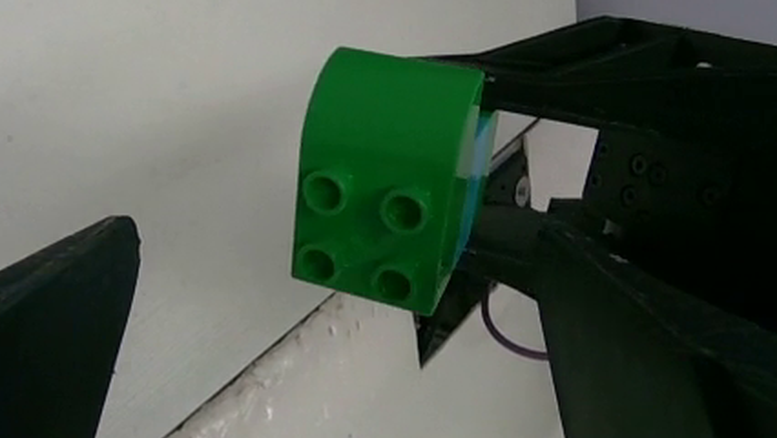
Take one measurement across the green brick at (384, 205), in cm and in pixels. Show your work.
True span ≈ 4.8 cm
Opposite edges: (366, 296), (413, 60)
Span in pixels = sqrt((413 - 366)^2 + (296 - 60)^2) = 241 px
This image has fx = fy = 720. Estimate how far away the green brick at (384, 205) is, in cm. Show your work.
Depth = focal length * true span / span in pixels = 720 * 4.8 / 241 = 14.3 cm
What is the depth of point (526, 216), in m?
0.206
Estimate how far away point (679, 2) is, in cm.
72.0
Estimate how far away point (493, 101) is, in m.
0.165
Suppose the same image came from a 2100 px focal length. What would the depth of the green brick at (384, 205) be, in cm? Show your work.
Depth = focal length * true span / span in pixels = 2100 * 4.8 / 241 = 41.8 cm
